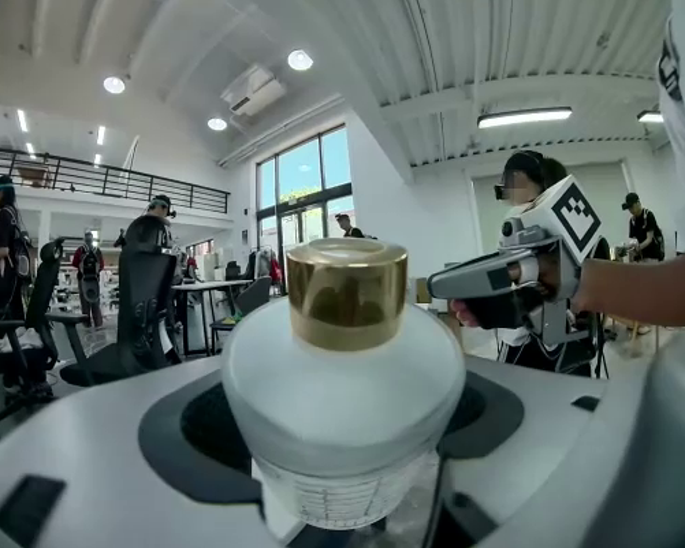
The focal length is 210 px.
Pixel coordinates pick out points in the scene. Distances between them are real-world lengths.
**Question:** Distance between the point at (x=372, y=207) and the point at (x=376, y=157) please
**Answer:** About 104.1 cm.

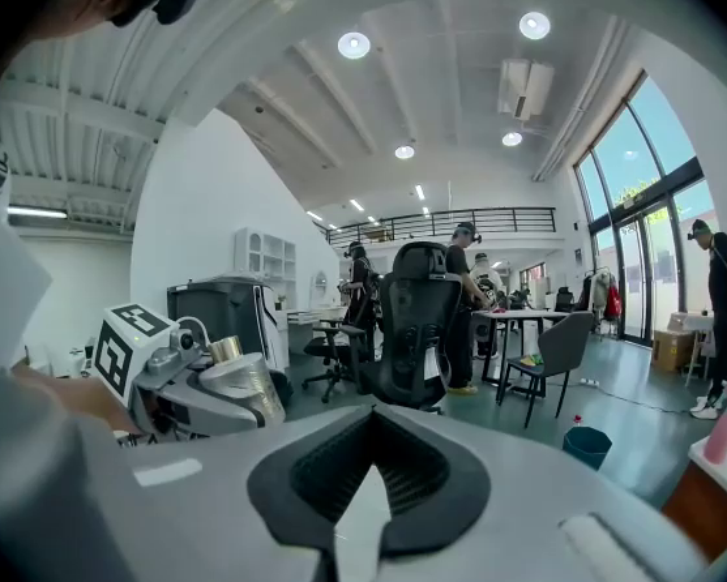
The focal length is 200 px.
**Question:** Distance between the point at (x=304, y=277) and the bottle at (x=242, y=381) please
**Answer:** About 342.7 cm.

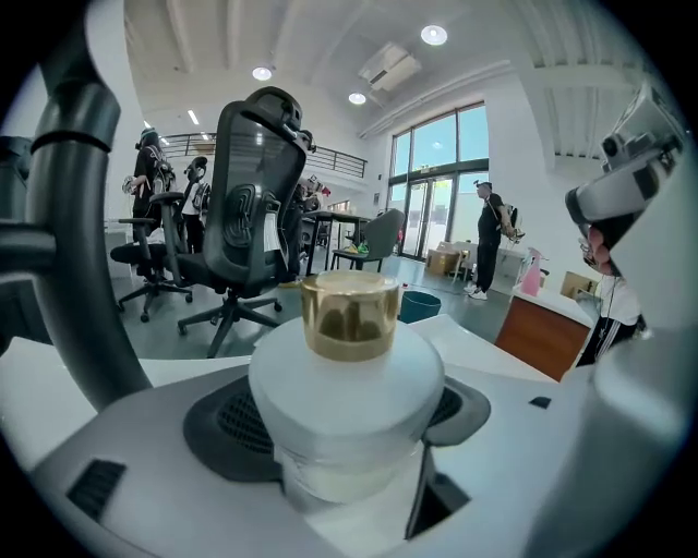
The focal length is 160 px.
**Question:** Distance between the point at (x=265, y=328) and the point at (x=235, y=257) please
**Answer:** About 50.6 cm.

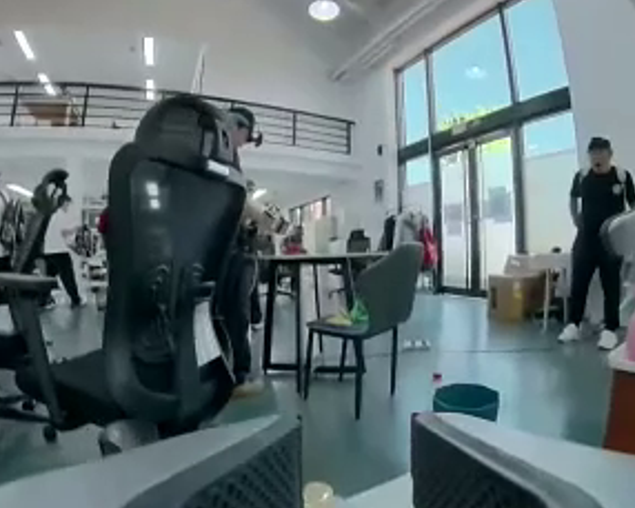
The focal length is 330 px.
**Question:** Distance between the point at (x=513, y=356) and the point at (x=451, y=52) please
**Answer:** About 461.2 cm.

